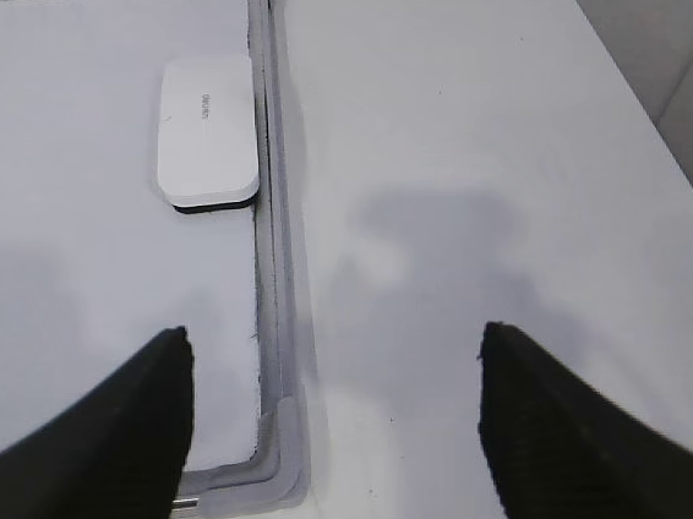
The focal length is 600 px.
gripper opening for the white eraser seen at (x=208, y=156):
6.1 cm.
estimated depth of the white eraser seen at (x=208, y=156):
36.9 cm.
